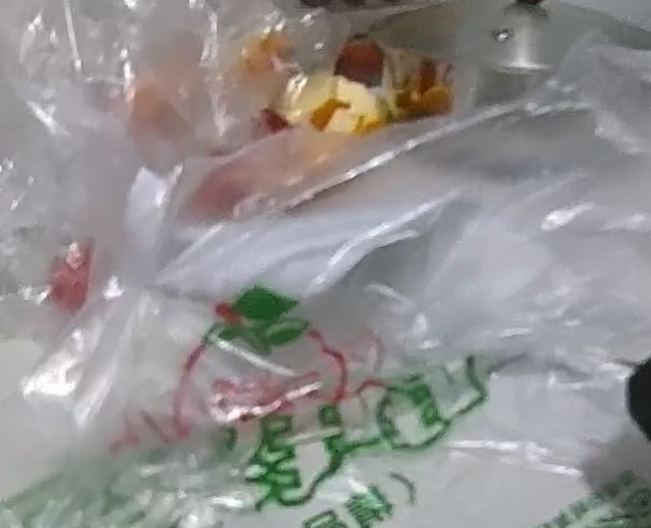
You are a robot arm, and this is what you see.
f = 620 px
camera depth of point (99, 402) - 16cm
est. distance point (526, 211) to point (375, 143) - 5cm
depth to point (526, 211) - 17cm
depth reading for point (28, 38) - 22cm
distance camera to point (503, 240) - 17cm
point (471, 259) depth from viewpoint - 18cm
